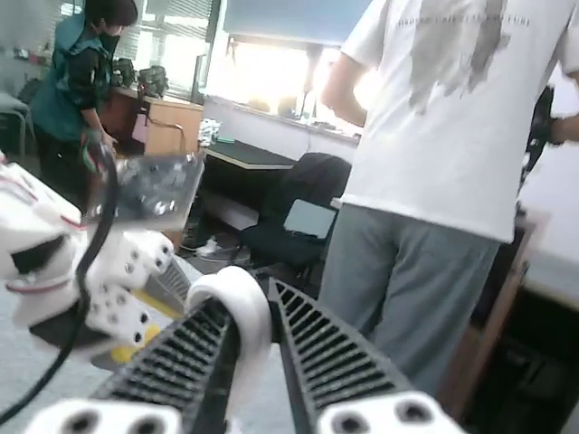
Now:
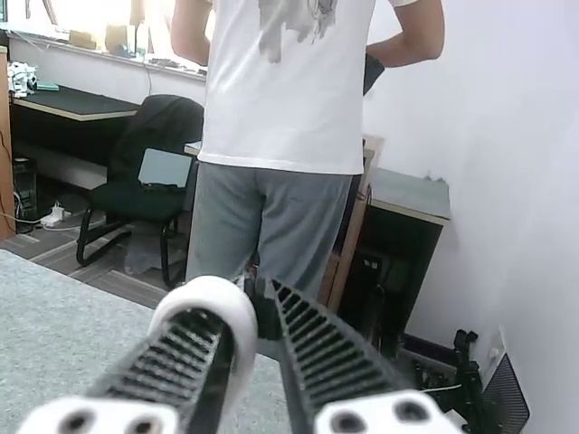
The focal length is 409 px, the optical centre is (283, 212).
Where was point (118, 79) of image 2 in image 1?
[282, 137]
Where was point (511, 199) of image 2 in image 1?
out of view
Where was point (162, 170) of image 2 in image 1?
[306, 220]
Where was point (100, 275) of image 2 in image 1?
hidden
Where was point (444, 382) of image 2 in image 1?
out of view
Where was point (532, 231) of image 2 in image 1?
out of view
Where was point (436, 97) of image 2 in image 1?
out of view
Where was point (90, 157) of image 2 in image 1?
[247, 202]
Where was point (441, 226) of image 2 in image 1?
out of view
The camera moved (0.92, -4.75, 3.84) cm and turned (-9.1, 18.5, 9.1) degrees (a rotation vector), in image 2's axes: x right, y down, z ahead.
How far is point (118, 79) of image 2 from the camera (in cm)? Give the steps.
In image 1: (282, 137)
Lens distortion: small
Without the rotation = (282, 137) rotated by (9.1, -18.5, -9.1) degrees = (123, 72)
Parallax in y = 72 - 79 = -7 px, too small to triangulate
Depth by eye ~ 209.6 cm
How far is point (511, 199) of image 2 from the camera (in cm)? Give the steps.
In image 1: out of view, so can't triangulate
Depth by eye ~ 141.8 cm
